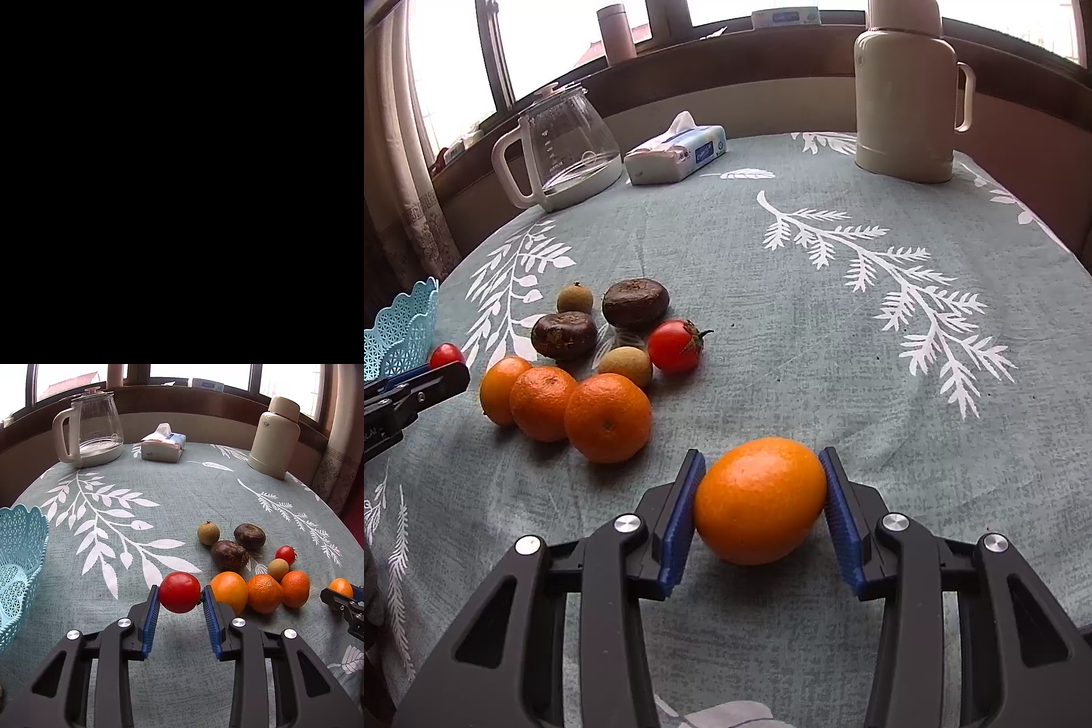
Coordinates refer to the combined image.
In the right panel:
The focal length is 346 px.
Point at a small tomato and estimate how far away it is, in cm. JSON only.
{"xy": [675, 346], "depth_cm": 16.5}
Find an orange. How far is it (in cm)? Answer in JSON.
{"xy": [761, 499], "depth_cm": 8.8}
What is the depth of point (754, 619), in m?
0.095
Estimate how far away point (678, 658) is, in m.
0.087
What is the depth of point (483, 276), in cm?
31.8
